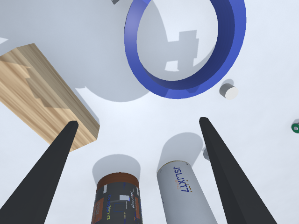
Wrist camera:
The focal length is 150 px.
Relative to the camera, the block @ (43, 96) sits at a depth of 5in.
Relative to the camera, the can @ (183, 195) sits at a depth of 7in.
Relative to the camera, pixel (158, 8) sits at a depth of 5in.
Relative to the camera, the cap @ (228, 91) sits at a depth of 6in.
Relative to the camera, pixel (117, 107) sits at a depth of 6in.
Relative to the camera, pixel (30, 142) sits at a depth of 7in.
